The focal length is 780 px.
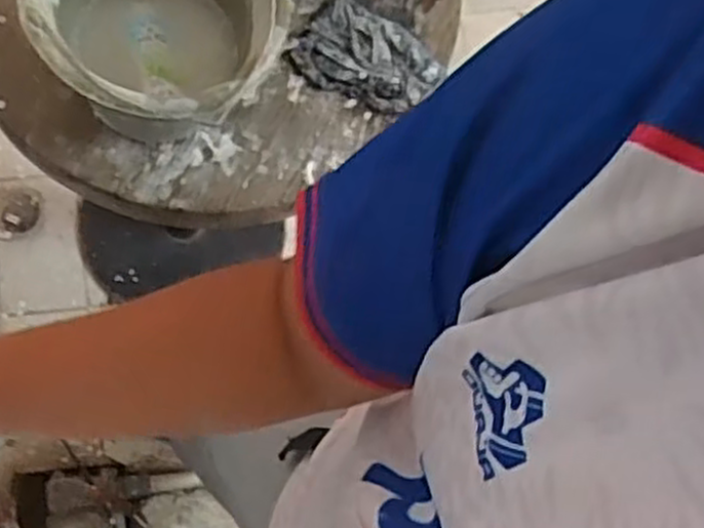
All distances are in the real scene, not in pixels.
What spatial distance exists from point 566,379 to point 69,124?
0.73m

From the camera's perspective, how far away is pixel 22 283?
1.51m

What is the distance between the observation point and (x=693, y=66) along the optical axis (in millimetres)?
220

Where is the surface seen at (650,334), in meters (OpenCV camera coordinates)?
(0.075, 0.020, 0.225)

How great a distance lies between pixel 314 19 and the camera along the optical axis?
0.95 meters

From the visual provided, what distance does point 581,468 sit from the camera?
23.9 centimetres

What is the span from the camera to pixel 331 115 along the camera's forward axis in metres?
0.92

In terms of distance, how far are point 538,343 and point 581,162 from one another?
53 mm

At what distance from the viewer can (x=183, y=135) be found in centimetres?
86.2

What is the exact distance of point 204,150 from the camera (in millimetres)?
871

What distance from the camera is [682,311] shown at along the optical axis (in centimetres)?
21.9

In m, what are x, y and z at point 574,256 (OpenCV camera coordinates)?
(0.057, 0.000, 0.232)

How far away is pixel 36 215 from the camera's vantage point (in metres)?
1.59

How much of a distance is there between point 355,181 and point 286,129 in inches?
21.35

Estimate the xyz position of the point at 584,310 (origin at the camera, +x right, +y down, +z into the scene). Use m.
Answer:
(0.062, 0.014, 0.236)
